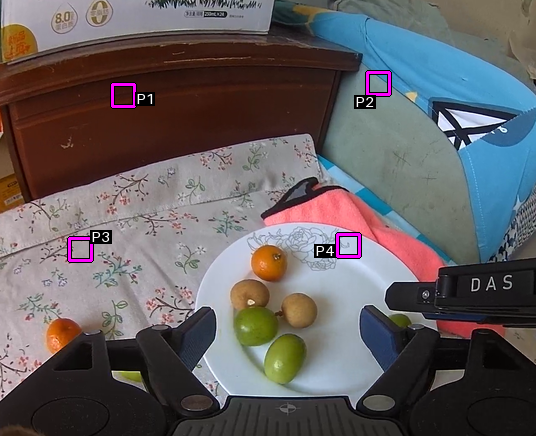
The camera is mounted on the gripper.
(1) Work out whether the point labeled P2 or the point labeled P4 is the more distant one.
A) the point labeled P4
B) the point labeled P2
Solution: B
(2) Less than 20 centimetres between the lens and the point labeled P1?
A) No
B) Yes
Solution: A
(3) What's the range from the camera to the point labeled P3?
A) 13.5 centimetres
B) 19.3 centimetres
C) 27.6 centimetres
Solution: C
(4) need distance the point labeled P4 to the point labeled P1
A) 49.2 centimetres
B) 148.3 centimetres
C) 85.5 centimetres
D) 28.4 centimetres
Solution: D
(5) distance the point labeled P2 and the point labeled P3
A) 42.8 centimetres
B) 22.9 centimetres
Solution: A
